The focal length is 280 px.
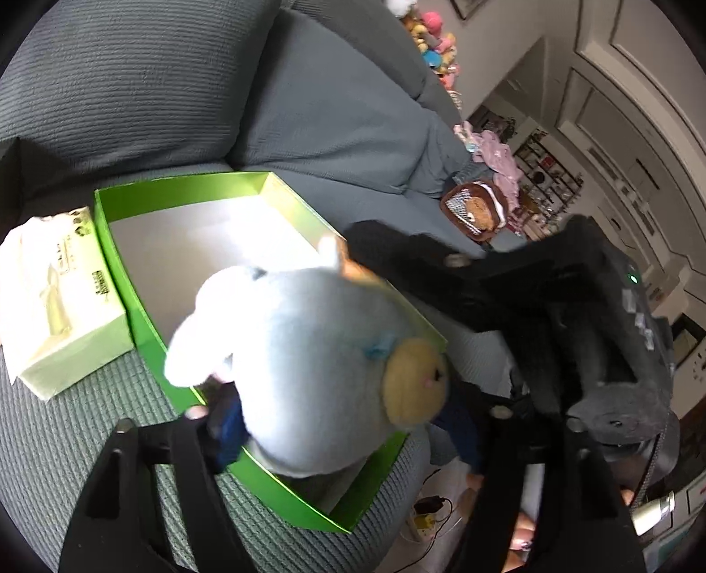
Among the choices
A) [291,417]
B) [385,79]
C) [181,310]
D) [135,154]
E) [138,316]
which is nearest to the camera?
[291,417]

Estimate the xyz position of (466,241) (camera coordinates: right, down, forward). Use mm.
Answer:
(460, -182, 1040)

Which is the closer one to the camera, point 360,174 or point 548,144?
point 360,174

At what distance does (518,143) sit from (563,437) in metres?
5.037

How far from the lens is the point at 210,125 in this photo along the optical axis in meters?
0.315

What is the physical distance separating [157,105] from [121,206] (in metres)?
0.179

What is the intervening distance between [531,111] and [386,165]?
4.476 metres

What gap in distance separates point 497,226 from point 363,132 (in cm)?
80.9

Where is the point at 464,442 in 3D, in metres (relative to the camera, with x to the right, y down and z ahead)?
(0.037, 0.052, 0.076)

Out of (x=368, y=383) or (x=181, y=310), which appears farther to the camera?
(x=181, y=310)

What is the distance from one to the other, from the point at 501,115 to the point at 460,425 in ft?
16.679

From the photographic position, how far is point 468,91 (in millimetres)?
1368

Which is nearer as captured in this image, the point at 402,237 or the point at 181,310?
the point at 402,237

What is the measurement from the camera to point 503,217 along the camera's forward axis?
110.2 centimetres

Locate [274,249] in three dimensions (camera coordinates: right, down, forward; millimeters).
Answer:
(-87, -42, 296)

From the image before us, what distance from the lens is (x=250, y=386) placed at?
79 mm

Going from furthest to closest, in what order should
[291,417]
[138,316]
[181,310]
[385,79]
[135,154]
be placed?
[385,79] → [135,154] → [181,310] → [138,316] → [291,417]

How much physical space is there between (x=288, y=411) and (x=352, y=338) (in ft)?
0.099

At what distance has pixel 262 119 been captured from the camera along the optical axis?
1.352 feet

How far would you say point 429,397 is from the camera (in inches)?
3.12

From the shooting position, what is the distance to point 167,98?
22.4 centimetres

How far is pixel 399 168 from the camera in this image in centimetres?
77.9

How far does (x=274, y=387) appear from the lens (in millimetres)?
76
